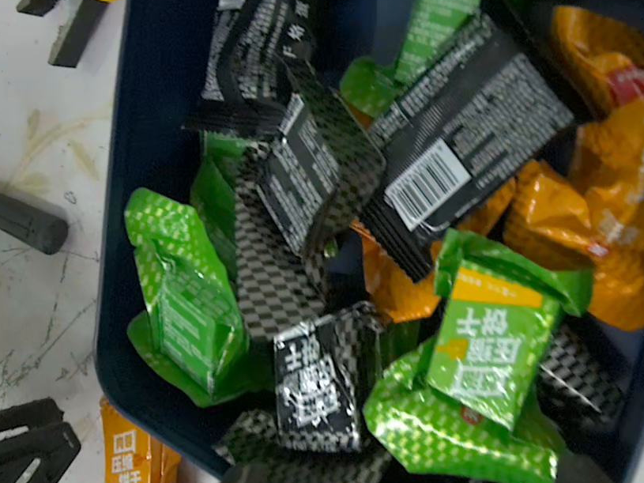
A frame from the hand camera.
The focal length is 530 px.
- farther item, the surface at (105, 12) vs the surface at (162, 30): The surface at (105, 12)
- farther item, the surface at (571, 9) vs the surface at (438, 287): The surface at (438, 287)
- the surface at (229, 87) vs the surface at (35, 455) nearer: The surface at (229, 87)
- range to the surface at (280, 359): 196 millimeters
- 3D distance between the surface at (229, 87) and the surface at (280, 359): 92 millimeters
